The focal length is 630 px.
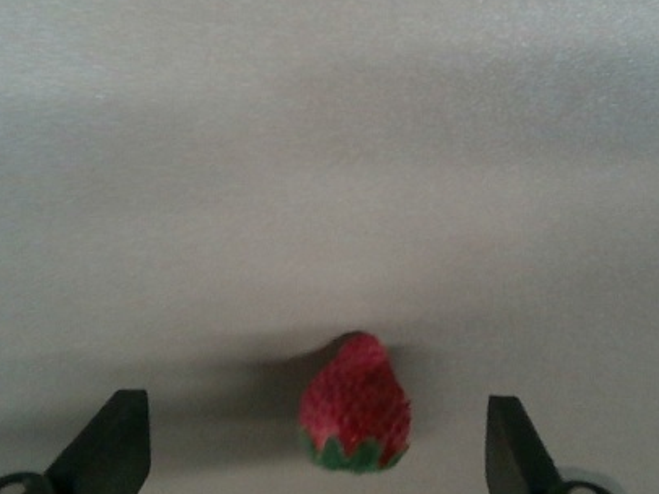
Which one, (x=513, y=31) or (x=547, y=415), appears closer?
(x=513, y=31)

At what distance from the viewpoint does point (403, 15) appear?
0.528 ft

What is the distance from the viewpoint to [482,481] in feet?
0.648

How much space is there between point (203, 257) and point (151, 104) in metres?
0.043

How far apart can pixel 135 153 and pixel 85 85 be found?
0.021m

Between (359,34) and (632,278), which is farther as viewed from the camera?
(632,278)

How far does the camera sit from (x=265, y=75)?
164mm

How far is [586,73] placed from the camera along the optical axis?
0.166 metres

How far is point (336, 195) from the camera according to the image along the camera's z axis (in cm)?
17.3

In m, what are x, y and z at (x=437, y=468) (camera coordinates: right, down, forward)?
(0.033, 0.067, 0.196)

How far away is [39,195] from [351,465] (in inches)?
4.26

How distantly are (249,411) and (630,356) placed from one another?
11.5 centimetres

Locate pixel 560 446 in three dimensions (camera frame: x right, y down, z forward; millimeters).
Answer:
(72, 61, 196)

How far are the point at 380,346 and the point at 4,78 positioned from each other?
12.3 centimetres

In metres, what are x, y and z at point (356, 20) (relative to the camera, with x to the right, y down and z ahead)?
(0.007, -0.060, 0.161)

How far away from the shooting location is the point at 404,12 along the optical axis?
161 millimetres

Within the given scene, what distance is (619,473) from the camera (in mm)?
199

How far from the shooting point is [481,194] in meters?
0.174

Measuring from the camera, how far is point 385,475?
196 mm

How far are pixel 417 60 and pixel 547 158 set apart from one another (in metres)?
0.046

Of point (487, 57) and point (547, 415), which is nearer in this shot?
point (487, 57)
